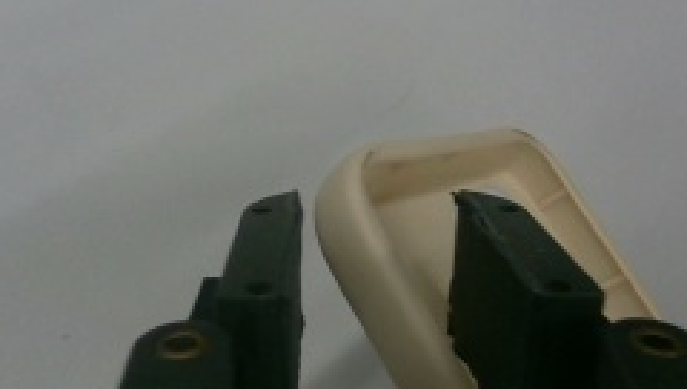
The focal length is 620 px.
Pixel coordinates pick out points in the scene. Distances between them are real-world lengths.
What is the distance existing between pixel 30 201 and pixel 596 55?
0.764 ft

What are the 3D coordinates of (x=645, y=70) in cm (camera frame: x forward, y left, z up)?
(27.7, -13.3, 5.5)

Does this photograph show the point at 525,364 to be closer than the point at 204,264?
Yes

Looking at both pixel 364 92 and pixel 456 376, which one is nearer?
pixel 456 376

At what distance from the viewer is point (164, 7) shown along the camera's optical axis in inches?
9.11

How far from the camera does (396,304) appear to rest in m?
0.094

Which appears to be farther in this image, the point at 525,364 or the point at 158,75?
the point at 158,75

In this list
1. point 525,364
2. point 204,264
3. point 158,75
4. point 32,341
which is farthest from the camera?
point 158,75

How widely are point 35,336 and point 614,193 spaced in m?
0.213

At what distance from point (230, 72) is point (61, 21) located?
2.44 inches

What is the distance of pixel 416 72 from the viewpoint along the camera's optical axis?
248mm

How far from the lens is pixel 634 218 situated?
245 millimetres

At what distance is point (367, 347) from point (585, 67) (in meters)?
0.158

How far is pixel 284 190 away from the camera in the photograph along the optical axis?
215 mm

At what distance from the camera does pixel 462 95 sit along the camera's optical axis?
0.249 meters

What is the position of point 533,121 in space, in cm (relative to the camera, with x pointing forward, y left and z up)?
(25.2, -7.7, 2.9)

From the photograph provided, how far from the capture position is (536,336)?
0.251 feet

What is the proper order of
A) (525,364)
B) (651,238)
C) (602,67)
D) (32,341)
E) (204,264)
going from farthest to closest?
(602,67)
(651,238)
(204,264)
(32,341)
(525,364)

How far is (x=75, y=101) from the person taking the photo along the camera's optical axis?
0.208 metres

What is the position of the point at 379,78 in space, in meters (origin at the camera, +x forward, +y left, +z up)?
(0.242, -0.014, 0.045)

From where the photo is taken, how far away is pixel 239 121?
0.723 feet

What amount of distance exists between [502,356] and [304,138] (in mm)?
151

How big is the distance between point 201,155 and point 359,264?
129 millimetres
